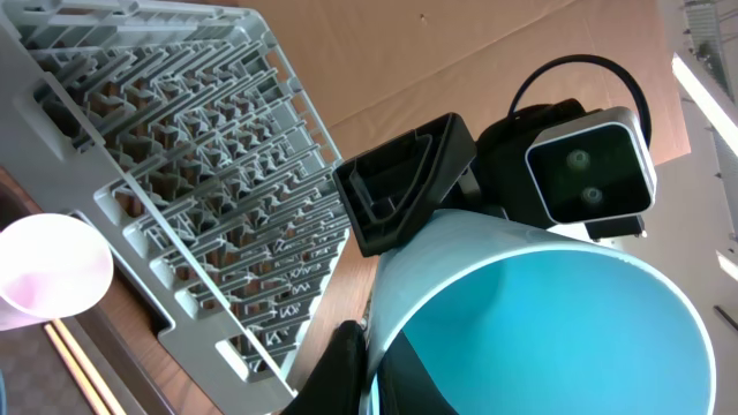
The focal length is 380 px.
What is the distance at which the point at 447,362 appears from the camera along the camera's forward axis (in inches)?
5.39

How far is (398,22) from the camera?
0.808 meters

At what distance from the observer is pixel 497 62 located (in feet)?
2.639

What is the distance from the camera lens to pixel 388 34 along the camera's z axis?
0.822 meters

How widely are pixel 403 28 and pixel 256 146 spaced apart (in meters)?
0.421

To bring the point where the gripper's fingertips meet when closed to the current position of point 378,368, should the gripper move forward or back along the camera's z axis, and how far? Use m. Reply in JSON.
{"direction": "back", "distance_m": 0.017}

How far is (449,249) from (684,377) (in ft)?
0.200

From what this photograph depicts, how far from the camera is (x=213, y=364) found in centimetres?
40.7

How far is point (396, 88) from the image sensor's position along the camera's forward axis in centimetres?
86.7

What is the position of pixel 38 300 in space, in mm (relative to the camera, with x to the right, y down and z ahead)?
(-252, 70, 280)

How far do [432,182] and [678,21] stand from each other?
3.952 metres

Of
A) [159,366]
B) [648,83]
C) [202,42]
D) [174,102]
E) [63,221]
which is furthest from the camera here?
[648,83]

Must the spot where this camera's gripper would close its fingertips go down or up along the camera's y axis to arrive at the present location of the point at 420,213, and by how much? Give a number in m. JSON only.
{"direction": "up", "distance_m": 0.032}

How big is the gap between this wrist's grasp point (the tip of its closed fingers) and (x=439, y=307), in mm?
63

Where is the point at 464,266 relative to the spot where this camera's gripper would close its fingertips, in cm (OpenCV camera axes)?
(1.9, -2.2, -2.3)

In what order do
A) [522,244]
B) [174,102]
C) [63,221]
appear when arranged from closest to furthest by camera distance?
[522,244] → [63,221] → [174,102]

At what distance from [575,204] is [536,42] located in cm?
73.8

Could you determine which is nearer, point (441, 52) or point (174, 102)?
point (174, 102)

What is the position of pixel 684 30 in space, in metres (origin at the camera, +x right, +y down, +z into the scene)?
(2.470, -1.400, 2.926)

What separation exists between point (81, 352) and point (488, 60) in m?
0.830

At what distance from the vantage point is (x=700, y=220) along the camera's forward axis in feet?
10.737

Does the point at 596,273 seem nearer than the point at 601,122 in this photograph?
Yes

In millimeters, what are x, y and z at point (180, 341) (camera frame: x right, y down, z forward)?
(-205, 144, 398)

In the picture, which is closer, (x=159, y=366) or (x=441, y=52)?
(x=159, y=366)

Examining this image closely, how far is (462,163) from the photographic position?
15.0 centimetres

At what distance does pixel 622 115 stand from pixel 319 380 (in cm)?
15.3

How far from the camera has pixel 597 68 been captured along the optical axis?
0.783 m
